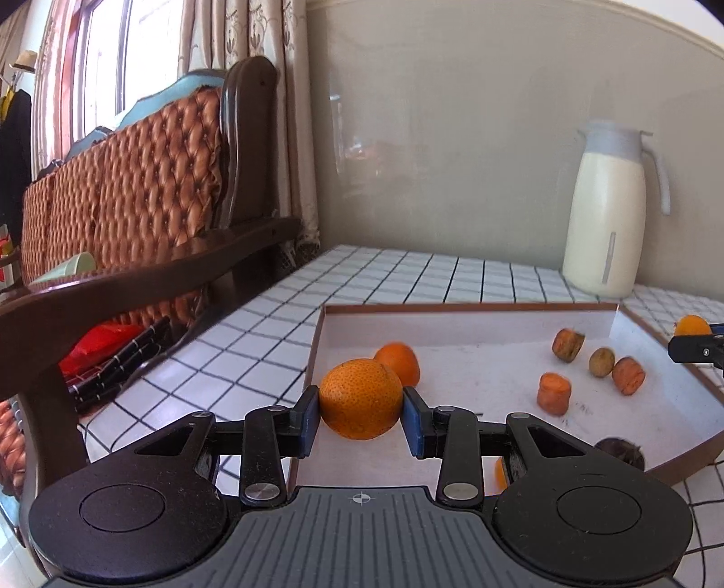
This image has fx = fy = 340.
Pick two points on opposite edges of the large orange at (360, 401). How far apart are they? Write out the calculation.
Real size ≈ 3.5 cm
Edge pixels: (360, 358), (360, 440)
Apparent size = 440 - 358 = 82 px
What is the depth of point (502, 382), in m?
0.27
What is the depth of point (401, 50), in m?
0.50
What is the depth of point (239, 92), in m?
0.47
